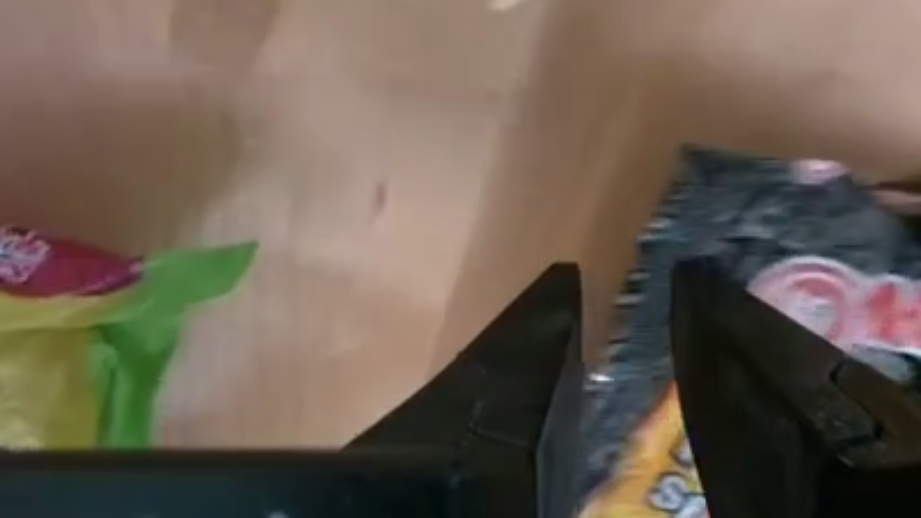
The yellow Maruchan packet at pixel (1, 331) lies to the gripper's left.
